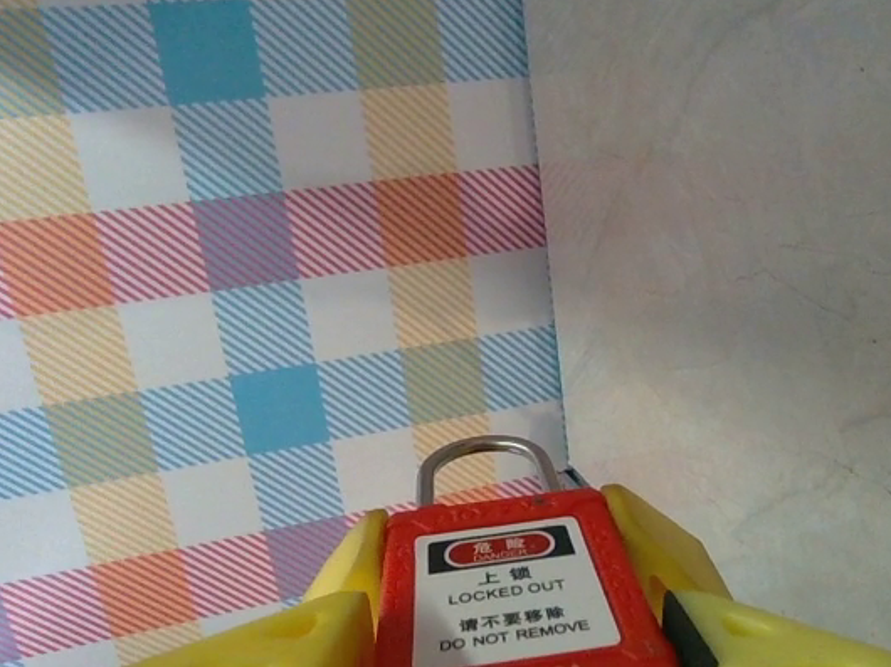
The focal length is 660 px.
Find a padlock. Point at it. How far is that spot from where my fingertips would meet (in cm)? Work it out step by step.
Where the fingertips would meet: at (517, 626), depth: about 9.3 cm
Padlock: at (515, 644), depth: about 8.3 cm
Forward = object depth - fingertip depth = 8.3 - 9.3 = -1.0 cm
Right of the fingertips: about 0.0 cm
Down from the fingertips: about -0.1 cm
Total distance = sqrt(forward^2 + right^2 + down^2) = sqrt((-1.0)^2 + 0.0^2 + (-0.1)^2) = 1.0 cm
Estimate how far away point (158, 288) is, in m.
0.638
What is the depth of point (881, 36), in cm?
23.5
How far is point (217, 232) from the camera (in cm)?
64.0
